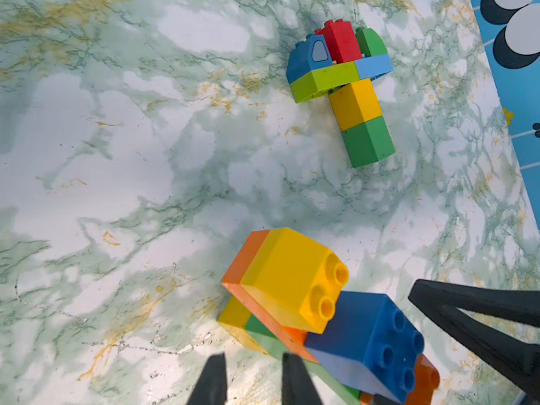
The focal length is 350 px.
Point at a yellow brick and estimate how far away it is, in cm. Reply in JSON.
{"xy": [295, 279], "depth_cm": 15.8}
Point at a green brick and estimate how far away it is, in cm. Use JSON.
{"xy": [369, 138], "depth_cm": 34.4}
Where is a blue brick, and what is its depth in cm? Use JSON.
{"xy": [369, 347], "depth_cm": 15.3}
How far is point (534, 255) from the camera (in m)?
0.561
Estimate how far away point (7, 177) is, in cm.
20.6
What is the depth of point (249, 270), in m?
0.168
